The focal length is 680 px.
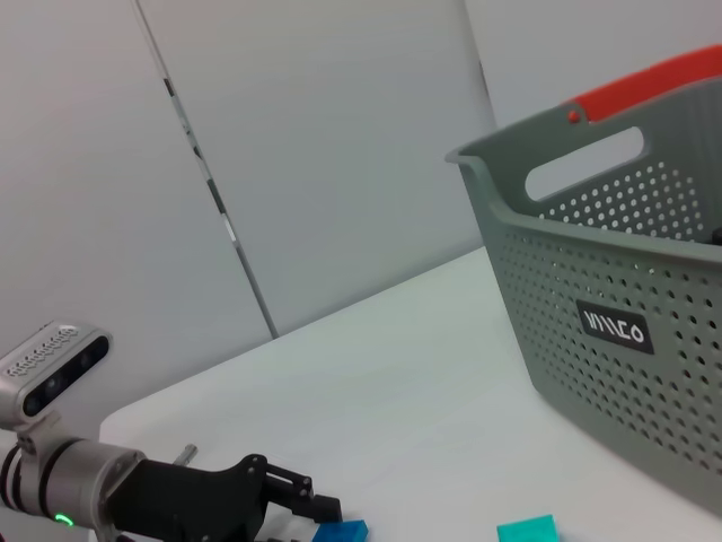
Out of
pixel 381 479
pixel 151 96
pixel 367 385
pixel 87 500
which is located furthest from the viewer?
pixel 151 96

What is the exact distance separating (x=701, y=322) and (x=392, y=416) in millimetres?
322

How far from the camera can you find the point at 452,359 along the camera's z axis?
0.638 m

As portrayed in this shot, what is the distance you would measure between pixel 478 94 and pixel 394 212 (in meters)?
0.189

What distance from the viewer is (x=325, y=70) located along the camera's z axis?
2.730 feet

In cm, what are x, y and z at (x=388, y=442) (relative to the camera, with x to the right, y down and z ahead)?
(1.7, 13.2, 54.1)

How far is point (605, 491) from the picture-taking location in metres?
0.404

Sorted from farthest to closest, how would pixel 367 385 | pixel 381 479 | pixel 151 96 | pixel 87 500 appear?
1. pixel 151 96
2. pixel 367 385
3. pixel 381 479
4. pixel 87 500

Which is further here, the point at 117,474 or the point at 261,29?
the point at 261,29

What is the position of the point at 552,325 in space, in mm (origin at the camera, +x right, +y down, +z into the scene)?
(116, 32, 431)

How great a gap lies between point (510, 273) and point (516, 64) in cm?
44.1

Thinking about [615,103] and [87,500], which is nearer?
[87,500]

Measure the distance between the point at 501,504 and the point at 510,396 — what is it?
128mm

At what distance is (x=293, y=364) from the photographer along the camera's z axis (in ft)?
2.522

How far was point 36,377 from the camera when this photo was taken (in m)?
0.421

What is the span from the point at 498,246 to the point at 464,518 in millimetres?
175

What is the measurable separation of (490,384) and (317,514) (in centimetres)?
19.3

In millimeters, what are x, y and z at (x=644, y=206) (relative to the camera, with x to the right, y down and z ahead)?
(225, -56, 560)

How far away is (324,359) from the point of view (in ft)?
2.455

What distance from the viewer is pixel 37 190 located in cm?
77.4

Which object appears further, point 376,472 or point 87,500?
point 376,472

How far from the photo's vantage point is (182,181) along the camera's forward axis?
0.815 metres

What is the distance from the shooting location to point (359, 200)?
0.884 meters
